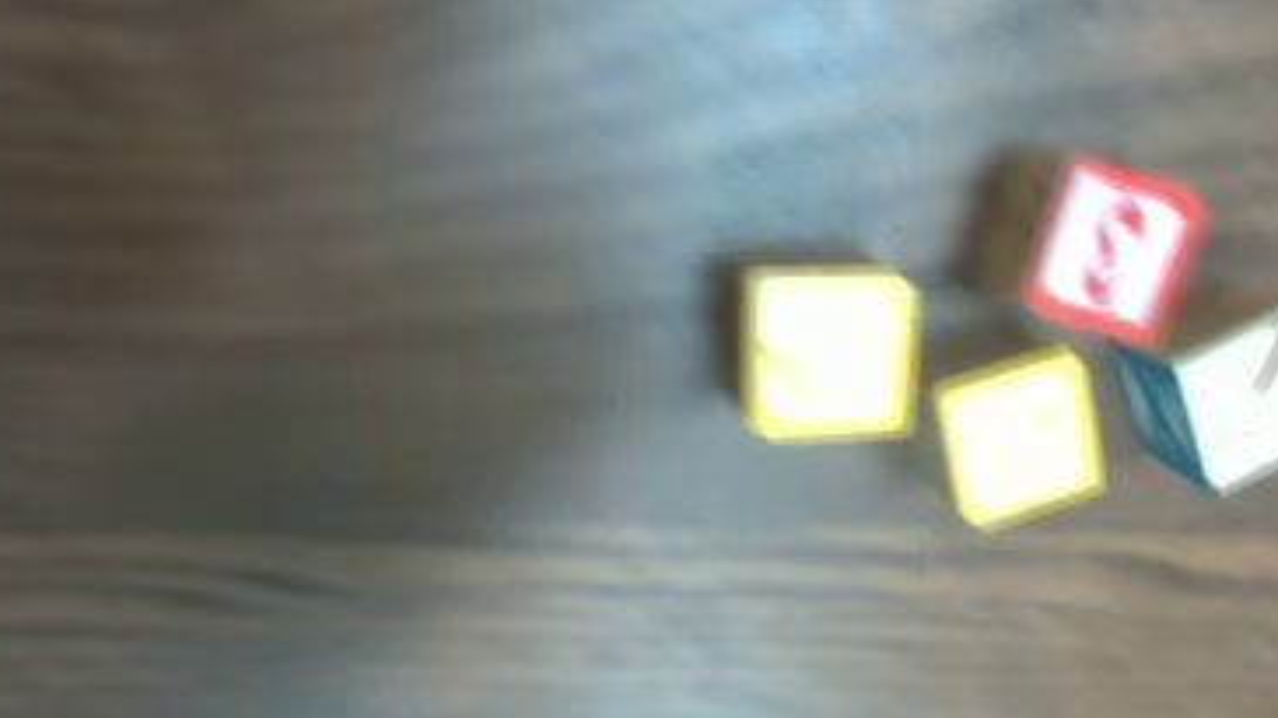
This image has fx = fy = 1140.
For the longest reach from an image edge to the yellow cube at column 1017, row 408, should the arm enter from the left or right edge?
Answer: left
For someone facing the lens head-on, which arm, left or right, could reach the yellow cube at column 1017, row 408 without crossing their body?
Answer: left
